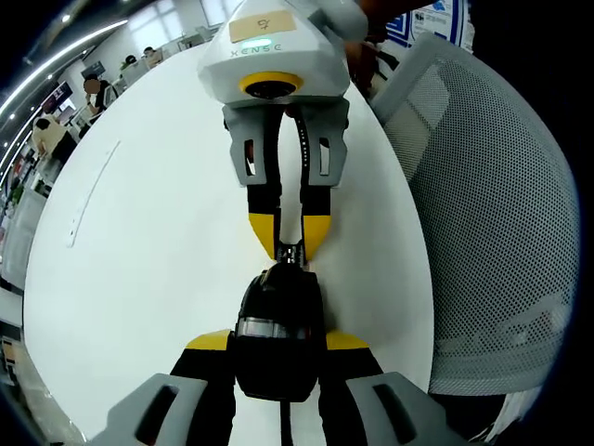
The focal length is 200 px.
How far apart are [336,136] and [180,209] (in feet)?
0.654

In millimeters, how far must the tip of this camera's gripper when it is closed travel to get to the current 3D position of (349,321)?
67

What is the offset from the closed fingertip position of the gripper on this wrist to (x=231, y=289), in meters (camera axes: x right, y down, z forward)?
(-0.057, -0.008, 0.061)

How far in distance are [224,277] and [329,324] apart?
10.8cm

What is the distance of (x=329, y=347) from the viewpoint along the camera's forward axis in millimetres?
80

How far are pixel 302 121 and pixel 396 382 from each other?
0.497 feet

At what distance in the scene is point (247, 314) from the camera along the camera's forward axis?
8.8 centimetres

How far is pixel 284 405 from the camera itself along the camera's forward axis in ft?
0.261

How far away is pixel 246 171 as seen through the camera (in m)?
0.142

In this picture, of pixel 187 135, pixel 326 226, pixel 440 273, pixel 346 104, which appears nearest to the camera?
pixel 346 104

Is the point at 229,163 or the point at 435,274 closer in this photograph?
the point at 435,274

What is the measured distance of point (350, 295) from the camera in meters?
0.165

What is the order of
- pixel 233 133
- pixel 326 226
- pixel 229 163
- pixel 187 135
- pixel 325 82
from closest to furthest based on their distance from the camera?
pixel 325 82 < pixel 233 133 < pixel 326 226 < pixel 229 163 < pixel 187 135

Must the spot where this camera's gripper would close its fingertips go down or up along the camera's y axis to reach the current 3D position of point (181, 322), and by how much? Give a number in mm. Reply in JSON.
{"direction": "down", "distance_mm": 31}

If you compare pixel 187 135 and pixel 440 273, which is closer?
pixel 440 273

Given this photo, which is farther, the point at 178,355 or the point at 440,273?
the point at 440,273

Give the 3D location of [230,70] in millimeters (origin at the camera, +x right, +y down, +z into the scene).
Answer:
(-24, -69, 58)

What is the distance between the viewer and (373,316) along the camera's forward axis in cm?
15.5

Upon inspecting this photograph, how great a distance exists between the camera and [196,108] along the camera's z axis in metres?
0.330

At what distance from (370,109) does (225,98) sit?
297mm

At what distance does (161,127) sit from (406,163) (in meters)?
0.479

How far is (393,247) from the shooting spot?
177 millimetres

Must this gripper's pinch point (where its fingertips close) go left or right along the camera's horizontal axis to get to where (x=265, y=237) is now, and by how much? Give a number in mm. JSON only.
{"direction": "left", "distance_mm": 22}

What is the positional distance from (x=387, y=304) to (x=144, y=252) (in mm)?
282

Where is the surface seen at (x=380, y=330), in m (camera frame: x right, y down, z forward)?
(0.083, 0.085, 0.149)

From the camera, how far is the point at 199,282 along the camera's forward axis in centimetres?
18.2

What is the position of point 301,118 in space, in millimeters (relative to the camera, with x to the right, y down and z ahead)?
(9, -80, 118)
